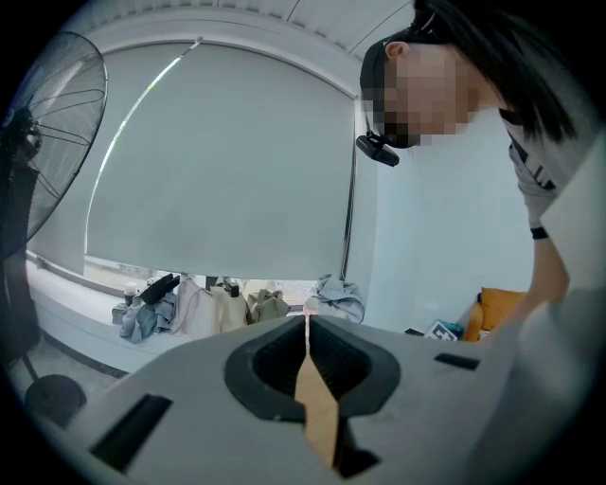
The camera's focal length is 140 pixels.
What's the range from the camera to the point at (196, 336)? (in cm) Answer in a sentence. The distance from the camera to the point at (196, 336) is 42.0 cm.
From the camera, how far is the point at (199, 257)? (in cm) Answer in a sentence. Measured from the camera, the point at (199, 257) is 64.6 cm away.
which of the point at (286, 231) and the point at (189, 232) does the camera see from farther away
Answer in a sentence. Seen from the camera, of the point at (286, 231) and the point at (189, 232) the further one is the point at (286, 231).
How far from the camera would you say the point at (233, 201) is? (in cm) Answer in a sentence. The distance between the camera and the point at (233, 201) comes out to 72.3 cm.
